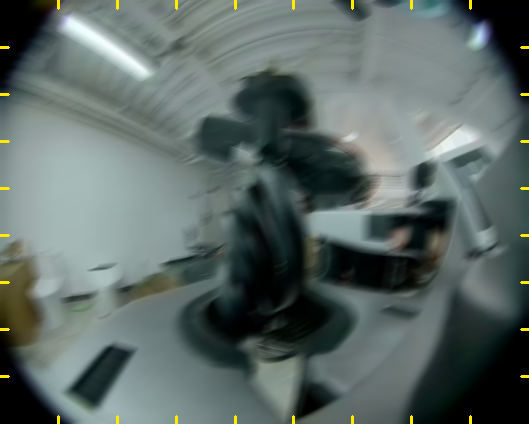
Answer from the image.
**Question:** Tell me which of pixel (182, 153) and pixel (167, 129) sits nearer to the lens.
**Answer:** Pixel (167, 129).

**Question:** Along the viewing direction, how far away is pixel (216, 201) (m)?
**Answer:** Depth: 3.41 meters.

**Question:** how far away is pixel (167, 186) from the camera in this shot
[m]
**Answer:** It's 2.09 meters away.

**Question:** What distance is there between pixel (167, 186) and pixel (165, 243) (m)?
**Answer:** Roughly 1.11 meters.

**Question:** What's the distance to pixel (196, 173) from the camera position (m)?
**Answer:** Approximately 2.74 meters.

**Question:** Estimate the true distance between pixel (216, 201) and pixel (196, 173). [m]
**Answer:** About 0.98 meters.

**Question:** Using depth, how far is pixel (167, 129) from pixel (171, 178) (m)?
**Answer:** Approximately 0.95 meters.

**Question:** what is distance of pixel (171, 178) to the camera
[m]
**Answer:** It's 2.16 meters away.

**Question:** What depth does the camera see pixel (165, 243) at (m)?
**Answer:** Maybe 2.05 meters.

